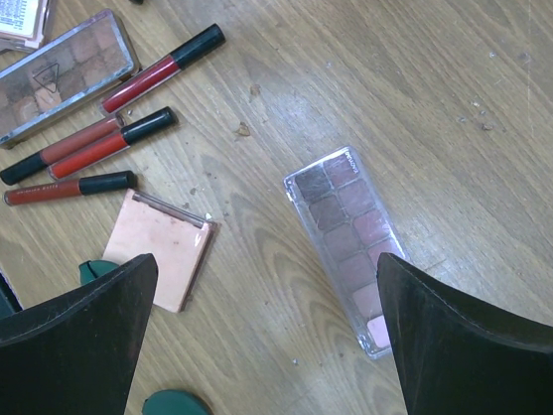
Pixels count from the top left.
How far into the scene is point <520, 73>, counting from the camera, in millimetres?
About 242 mm.

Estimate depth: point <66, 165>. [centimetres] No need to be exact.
Estimated at 28 cm.

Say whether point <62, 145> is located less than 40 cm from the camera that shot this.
yes

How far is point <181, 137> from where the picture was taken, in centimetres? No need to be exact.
Roughly 28 cm.

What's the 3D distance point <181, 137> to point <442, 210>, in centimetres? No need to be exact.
Roughly 18 cm.

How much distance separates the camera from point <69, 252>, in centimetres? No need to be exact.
29 cm or so.

